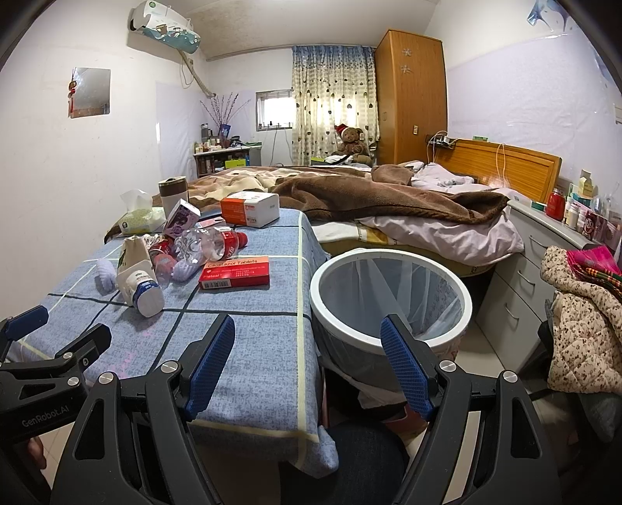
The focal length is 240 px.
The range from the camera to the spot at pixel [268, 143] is 2.71 m.
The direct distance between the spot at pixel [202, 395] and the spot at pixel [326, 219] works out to 0.85 m.
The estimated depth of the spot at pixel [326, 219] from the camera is 0.89 m.
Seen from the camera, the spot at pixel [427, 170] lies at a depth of 1.57 m.
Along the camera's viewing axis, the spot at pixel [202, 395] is 0.07 m out.
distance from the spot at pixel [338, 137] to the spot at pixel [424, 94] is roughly 1.20 m
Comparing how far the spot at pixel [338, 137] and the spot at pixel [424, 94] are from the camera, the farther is the spot at pixel [338, 137].
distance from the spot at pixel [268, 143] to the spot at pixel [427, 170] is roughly 1.94 m
